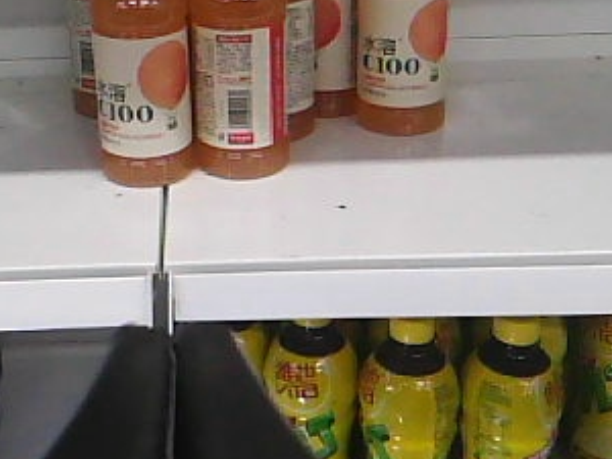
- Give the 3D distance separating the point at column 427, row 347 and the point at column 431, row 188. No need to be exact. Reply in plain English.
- The distance from the point at column 427, row 347 to the point at column 431, row 188 is 114 mm.
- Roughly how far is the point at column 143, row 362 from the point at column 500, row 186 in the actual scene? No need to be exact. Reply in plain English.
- The point at column 500, row 186 lies at a distance from the point at column 143, row 362 of about 597 mm.
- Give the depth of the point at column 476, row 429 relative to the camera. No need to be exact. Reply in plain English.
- Seen from the camera, the point at column 476, row 429 lies at a depth of 746 mm.
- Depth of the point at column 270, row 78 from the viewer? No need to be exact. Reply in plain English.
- The point at column 270, row 78 lies at roughly 663 mm from the camera.
